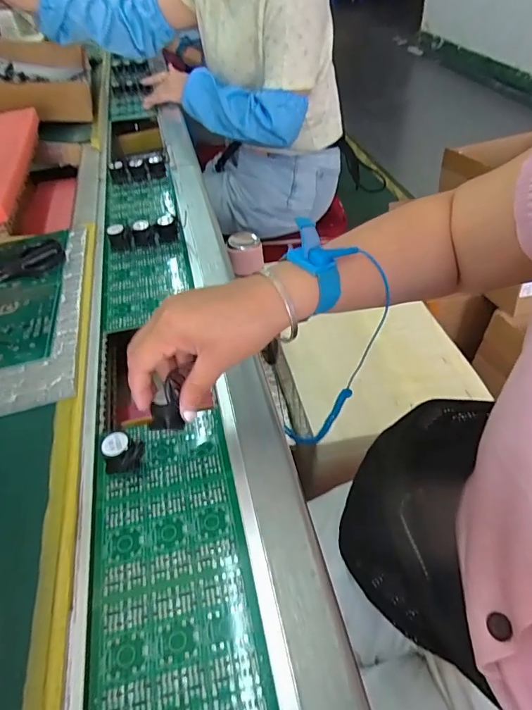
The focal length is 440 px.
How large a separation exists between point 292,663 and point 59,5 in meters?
1.284

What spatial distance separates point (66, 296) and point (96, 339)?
3.25 inches

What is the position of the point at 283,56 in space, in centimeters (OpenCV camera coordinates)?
(3.3, -55.0, 81.0)

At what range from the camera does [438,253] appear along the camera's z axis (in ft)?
1.218

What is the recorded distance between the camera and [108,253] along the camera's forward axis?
0.575 meters

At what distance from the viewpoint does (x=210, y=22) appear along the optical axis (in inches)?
37.31

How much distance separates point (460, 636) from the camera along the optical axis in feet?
1.083

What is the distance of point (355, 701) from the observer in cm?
24.2

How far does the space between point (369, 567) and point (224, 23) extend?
102.6 cm

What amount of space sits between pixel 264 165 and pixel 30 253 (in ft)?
2.186

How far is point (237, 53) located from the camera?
0.910 m

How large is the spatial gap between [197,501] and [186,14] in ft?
3.954

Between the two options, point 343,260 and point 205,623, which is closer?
point 205,623

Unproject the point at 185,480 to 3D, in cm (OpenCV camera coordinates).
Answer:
(-6.4, 10.0, 35.0)

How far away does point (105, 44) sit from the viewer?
3.576 feet

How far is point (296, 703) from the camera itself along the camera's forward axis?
9.58 inches

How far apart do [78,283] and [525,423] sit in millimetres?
461

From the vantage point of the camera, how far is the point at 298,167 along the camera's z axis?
103.4cm

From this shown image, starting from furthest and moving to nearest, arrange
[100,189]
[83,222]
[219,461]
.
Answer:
[100,189] > [83,222] > [219,461]

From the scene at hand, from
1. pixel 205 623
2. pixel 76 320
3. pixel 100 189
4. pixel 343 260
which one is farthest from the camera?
pixel 100 189

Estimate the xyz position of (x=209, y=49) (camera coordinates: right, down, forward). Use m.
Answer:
(-0.125, -0.672, 0.967)

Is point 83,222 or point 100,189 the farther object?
point 100,189
